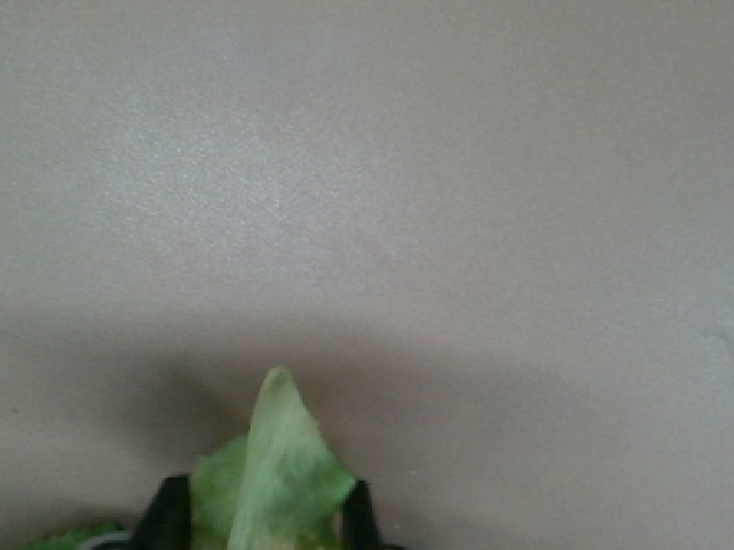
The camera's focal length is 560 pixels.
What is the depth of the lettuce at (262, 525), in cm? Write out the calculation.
Real size ~ 3.8 cm
Opposite edges: (193, 504), (339, 548)
Apparent size = sqrt((339 - 193)**2 + (548 - 504)**2) = 152 px
Distance from the camera = focal length * real size / apparent size = 560 * 3.8 / 152 = 14.0 cm
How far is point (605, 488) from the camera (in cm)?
16.6
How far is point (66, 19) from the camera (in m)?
0.153
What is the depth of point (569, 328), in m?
0.164
